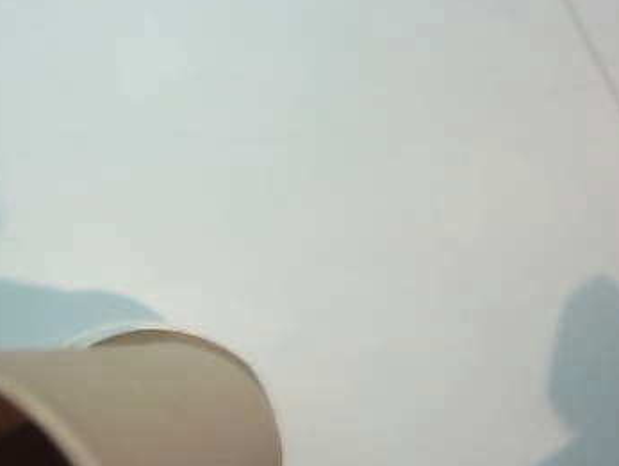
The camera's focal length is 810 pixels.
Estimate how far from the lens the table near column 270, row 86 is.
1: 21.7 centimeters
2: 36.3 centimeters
2: 36.3 centimeters
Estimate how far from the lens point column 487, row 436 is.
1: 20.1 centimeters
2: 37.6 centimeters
2: 37.6 centimeters
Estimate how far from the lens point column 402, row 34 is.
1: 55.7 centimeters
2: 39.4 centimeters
2: 39.4 centimeters
